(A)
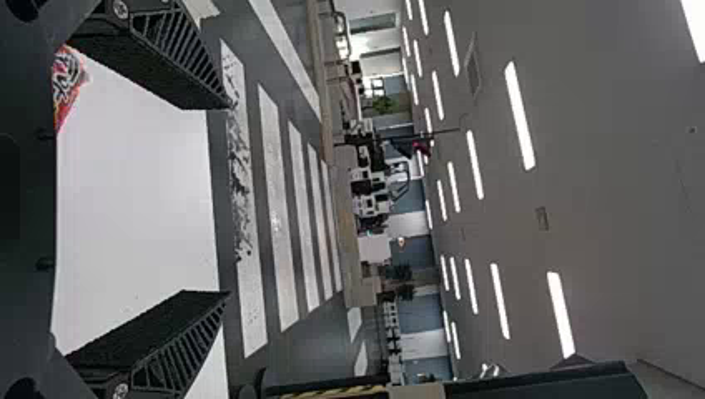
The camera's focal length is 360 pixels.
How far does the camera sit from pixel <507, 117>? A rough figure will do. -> Roughly 4.6 meters.
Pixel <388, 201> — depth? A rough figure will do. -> Roughly 10.3 meters.
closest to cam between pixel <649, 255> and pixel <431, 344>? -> Pixel <649, 255>.
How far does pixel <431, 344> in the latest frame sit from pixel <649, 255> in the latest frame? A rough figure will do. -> Roughly 13.0 meters.
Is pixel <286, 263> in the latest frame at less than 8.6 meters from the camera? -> Yes.
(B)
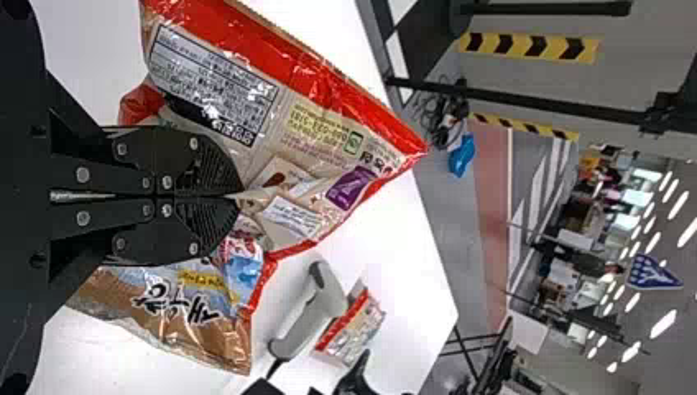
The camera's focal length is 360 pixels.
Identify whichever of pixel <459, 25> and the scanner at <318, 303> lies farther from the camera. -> Pixel <459, 25>.
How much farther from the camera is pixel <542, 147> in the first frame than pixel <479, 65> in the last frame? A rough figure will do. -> 1.3 meters.
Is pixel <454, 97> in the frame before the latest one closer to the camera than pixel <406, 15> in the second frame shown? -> No.
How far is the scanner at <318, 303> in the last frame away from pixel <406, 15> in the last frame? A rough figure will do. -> Roughly 1.7 meters.
